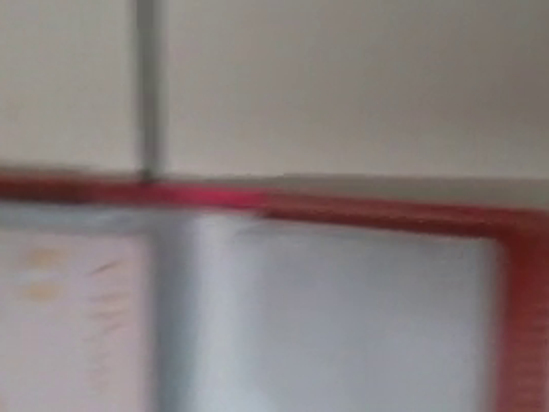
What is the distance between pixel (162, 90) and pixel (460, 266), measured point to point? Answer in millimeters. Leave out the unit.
72
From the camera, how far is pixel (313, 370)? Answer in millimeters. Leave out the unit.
174
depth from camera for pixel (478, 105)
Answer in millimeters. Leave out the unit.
161
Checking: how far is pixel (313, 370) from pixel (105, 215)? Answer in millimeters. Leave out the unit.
58
